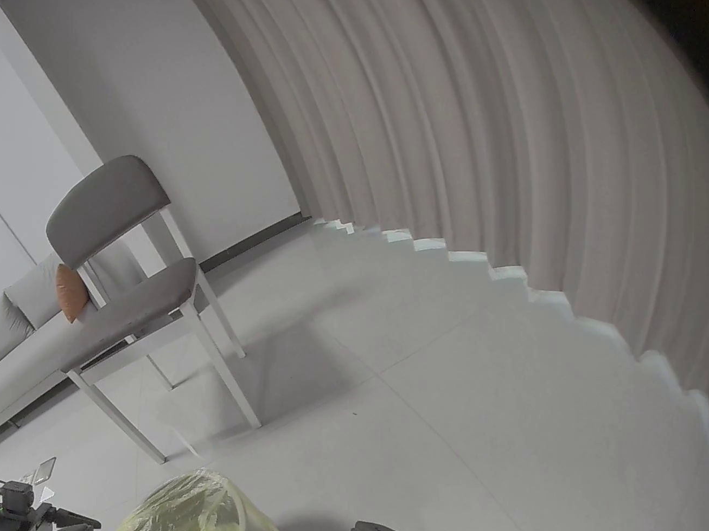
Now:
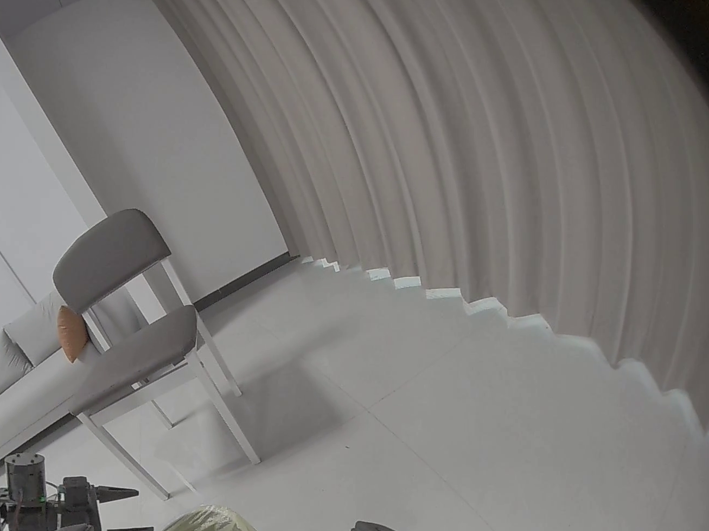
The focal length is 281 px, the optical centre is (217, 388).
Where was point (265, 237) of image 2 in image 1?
[276, 194]
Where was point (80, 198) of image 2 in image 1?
[81, 156]
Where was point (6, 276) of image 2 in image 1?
[7, 238]
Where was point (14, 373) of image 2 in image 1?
[15, 336]
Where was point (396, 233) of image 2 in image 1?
[415, 193]
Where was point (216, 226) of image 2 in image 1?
[225, 183]
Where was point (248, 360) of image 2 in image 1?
[254, 320]
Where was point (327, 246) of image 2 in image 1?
[341, 206]
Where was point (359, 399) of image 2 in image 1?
[370, 363]
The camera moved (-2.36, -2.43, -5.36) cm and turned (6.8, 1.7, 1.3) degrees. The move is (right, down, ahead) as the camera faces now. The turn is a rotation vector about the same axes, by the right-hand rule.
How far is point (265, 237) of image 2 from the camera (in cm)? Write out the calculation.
Match in image 1: (276, 194)
Lens distortion: too large to triangulate
Estimated depth ≈ 221.5 cm
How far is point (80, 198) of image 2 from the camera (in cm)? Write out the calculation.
Match in image 1: (81, 156)
Lens distortion: too large to triangulate
Estimated depth ≈ 121.2 cm
